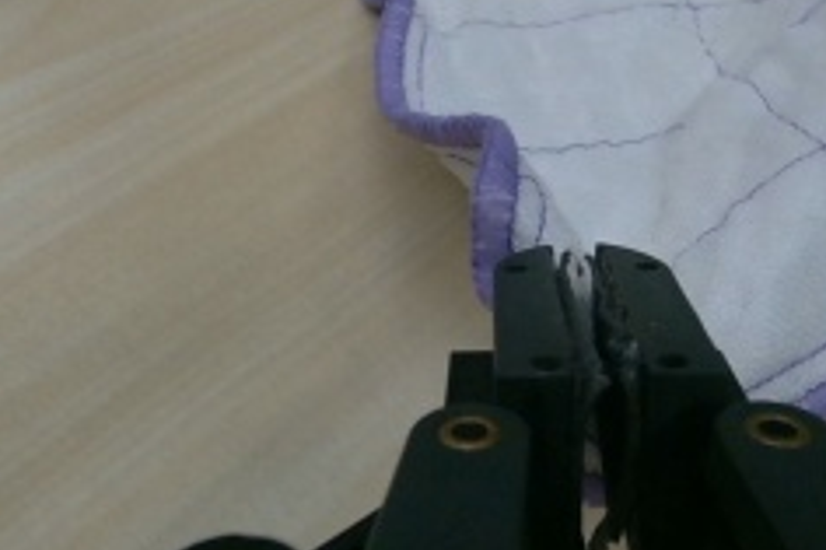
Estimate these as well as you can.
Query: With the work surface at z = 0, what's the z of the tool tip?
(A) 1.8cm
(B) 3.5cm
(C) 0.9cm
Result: (B) 3.5cm
